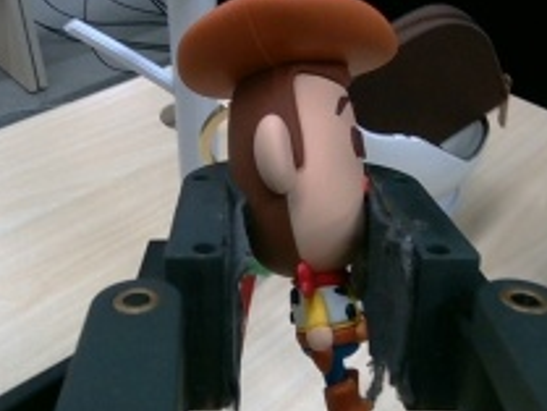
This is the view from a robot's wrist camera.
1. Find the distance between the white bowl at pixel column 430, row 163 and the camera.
roughly 0.324 m
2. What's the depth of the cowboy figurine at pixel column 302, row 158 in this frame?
roughly 0.090 m
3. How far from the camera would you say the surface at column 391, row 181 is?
roughly 0.098 m
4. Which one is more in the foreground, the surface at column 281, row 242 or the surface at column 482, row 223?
the surface at column 281, row 242
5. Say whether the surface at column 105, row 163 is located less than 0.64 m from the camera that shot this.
yes
